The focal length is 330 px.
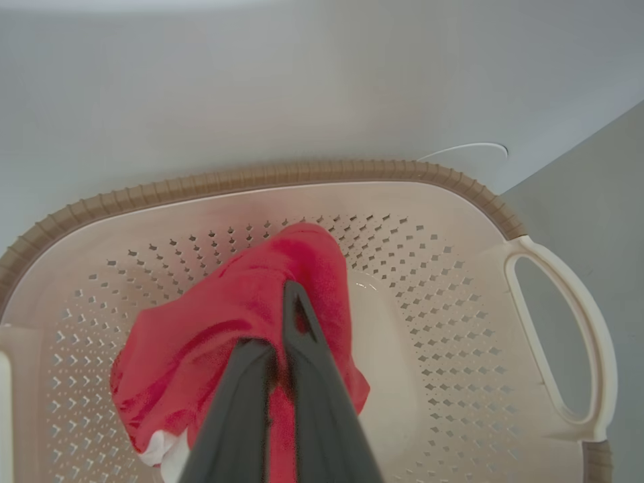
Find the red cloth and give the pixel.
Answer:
(239, 315)

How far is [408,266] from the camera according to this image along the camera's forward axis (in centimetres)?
28.6

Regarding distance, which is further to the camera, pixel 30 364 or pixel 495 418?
pixel 495 418

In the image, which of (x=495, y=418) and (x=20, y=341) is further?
(x=495, y=418)

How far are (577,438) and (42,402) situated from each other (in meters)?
0.283

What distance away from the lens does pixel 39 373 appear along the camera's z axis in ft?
0.507

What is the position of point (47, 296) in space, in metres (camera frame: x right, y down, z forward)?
(-0.151, 0.030, 0.163)

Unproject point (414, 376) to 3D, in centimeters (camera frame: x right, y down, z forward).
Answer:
(7.8, 11.5, 27.8)

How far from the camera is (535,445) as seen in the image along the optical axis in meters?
0.187

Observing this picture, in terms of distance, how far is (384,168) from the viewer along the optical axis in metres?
0.221

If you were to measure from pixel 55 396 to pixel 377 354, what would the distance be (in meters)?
0.246

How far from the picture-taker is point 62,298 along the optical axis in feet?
0.557

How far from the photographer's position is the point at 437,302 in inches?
10.52

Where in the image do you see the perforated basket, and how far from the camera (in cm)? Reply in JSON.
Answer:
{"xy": [433, 315], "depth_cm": 27.2}

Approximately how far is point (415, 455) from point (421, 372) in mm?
62

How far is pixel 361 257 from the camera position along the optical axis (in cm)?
30.9

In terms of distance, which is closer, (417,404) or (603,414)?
(603,414)

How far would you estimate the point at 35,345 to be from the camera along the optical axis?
15.5 centimetres

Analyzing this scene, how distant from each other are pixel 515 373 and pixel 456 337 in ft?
0.158
